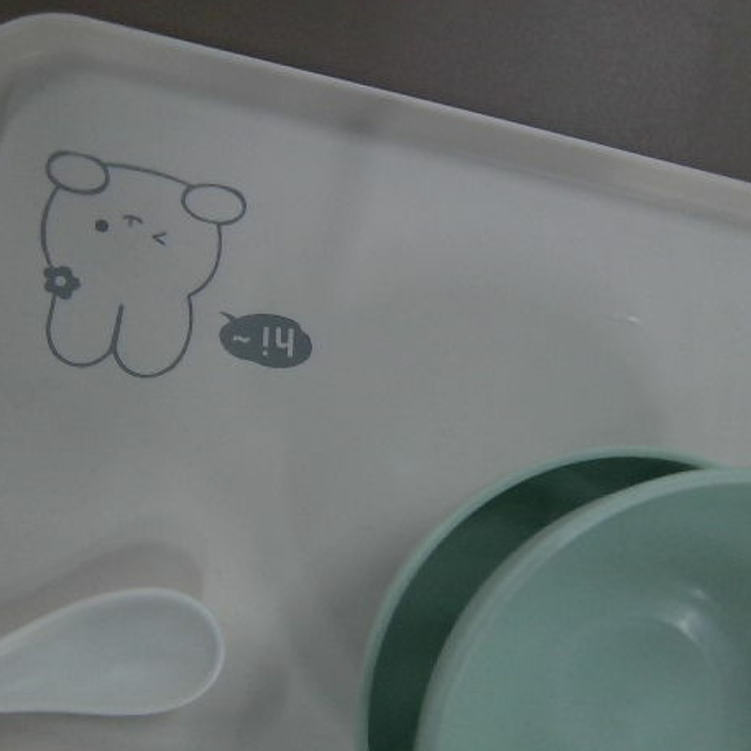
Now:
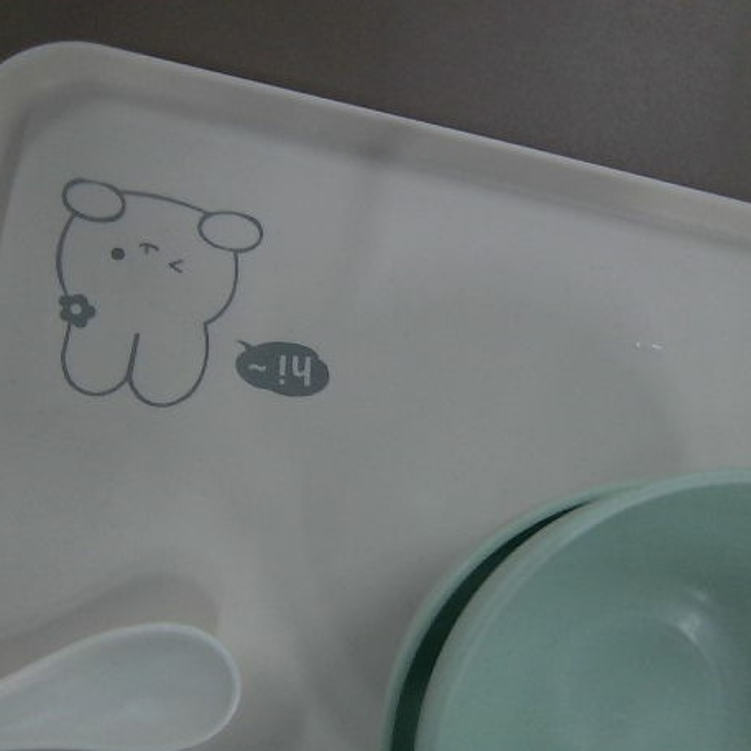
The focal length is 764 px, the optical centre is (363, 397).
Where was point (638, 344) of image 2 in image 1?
[616, 317]
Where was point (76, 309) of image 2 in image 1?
[61, 281]
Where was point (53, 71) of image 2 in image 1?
[36, 42]
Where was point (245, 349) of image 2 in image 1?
[229, 320]
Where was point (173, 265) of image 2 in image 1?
[157, 237]
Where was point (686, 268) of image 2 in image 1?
[664, 242]
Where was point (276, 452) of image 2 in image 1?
[260, 423]
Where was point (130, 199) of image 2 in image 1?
[114, 172]
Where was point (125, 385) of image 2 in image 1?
[110, 356]
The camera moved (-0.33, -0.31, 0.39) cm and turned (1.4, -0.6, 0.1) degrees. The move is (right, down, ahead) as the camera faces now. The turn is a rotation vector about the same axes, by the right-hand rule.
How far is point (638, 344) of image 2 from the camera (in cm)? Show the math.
Match in image 1: (616, 317)
Lens distortion: small
Without the rotation = (616, 317) rotated by (-1.4, 0.6, -0.1) degrees = (624, 335)
Parallax in x = 624 - 638 = -14 px
Pixels from centre = 624 - 363 = 261 px
Depth = (focal length × move right - pixels from centre × move ahead) / parallax = (764 × (-0.33) - 261 × 0.39) / (-14) = (-252.12 - 101.79) / (-14) = -353.91 / (-14) = 25.3 cm
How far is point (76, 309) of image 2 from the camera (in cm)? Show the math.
Match in image 1: (61, 281)
Lens distortion: small
Without the rotation = (61, 281) rotated by (-1.4, 0.6, -0.1) degrees = (71, 301)
Parallax in y = 301 - 309 = -8 px, too small to triangulate
Estimated depth ≈ 22.5 cm
